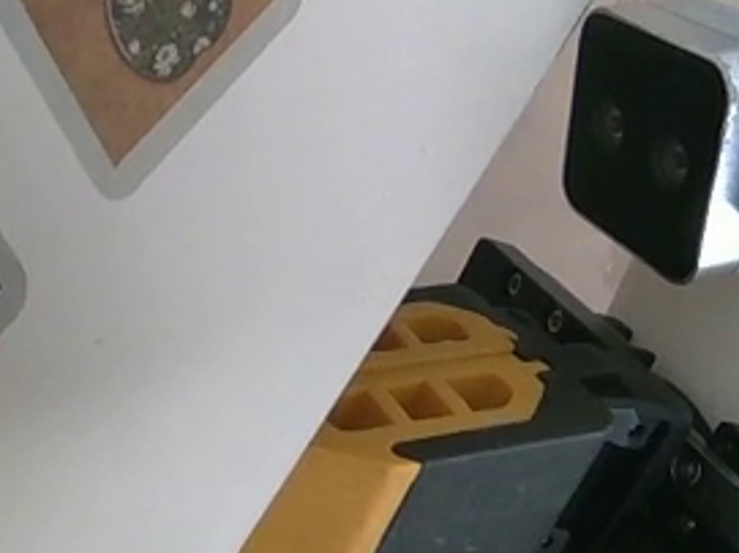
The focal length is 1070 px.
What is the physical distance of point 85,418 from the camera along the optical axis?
10.1cm

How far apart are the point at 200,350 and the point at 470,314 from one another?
9.6 centimetres

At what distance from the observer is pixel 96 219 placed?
100 millimetres

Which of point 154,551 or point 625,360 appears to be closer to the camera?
point 154,551

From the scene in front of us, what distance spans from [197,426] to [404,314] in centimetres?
8.8

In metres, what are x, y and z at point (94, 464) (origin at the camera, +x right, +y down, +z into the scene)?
(-0.027, 0.019, 0.103)

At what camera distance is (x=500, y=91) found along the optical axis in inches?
6.61

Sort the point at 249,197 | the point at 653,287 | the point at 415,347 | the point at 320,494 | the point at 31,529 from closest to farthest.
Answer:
the point at 31,529
the point at 249,197
the point at 320,494
the point at 415,347
the point at 653,287

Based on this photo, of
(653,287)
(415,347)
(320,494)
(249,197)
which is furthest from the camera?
(653,287)

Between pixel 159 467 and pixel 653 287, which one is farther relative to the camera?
pixel 653 287

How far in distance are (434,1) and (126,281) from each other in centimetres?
6.7

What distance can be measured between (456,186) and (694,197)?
1.93 inches

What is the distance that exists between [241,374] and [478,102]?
0.063 m

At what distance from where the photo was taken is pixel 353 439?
0.168 metres

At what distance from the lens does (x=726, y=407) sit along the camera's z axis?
0.202 m

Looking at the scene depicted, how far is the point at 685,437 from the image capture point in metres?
0.193

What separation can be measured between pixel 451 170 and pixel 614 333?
0.073 m

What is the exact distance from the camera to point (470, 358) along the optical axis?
191 mm

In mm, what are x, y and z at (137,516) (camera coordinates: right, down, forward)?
(-24, 25, 109)

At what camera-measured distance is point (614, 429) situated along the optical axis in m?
0.184

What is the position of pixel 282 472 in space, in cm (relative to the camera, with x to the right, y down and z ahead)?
(-1.1, 2.4, 13.2)

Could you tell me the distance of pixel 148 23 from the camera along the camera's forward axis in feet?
0.337

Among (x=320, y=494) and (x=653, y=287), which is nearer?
(x=320, y=494)
